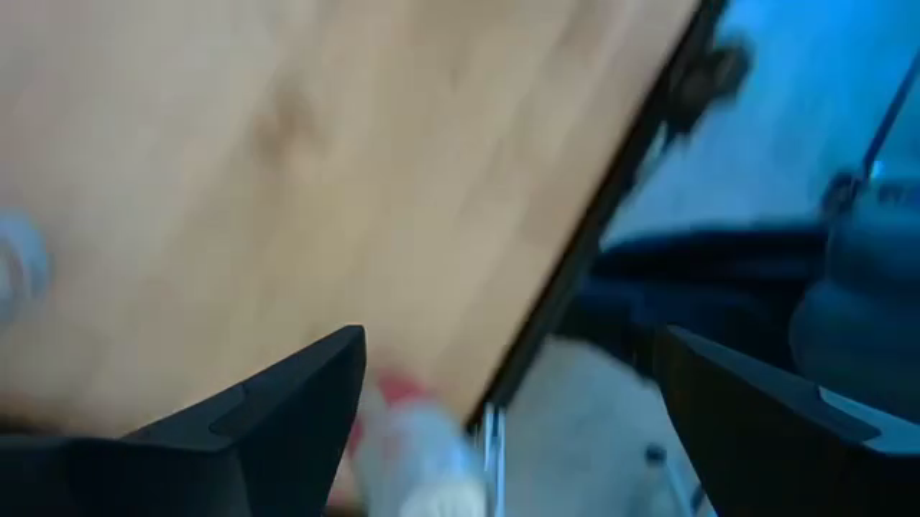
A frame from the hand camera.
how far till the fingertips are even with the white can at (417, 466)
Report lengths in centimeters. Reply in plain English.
The fingertips would come level with the white can at (417, 466) after a forward move of 9.0 cm.
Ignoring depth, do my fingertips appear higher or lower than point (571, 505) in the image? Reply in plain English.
In the image, the fingertips appear higher than point (571, 505).
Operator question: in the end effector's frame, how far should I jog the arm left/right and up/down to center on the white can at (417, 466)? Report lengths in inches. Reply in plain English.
To line the gripper up with the white can at (417, 466) in its own frame, it should move 1.3 in left and 4.8 in down.
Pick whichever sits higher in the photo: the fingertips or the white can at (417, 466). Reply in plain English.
In the photo, the fingertips appear higher than the white can at (417, 466).
